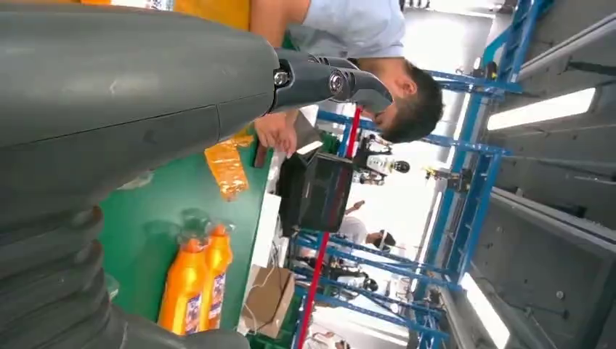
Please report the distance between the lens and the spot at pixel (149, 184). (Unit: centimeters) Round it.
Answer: approximately 49 centimetres
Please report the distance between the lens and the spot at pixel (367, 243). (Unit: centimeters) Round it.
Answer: approximately 294 centimetres
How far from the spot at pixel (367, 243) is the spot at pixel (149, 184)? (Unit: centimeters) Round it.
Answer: approximately 264 centimetres
